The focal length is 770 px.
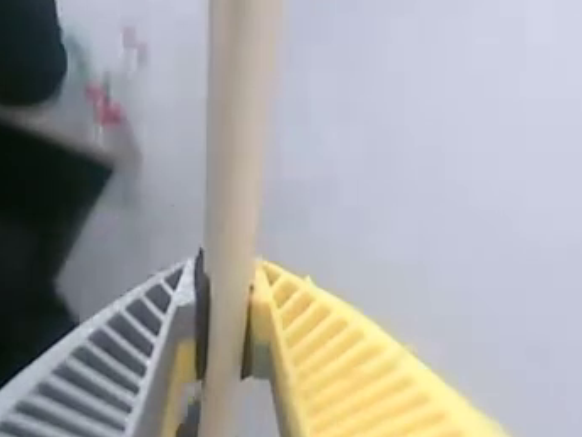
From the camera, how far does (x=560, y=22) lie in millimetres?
497

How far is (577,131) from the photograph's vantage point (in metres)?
0.484

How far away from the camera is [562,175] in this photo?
19.15 inches

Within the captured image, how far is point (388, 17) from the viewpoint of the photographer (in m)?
0.573
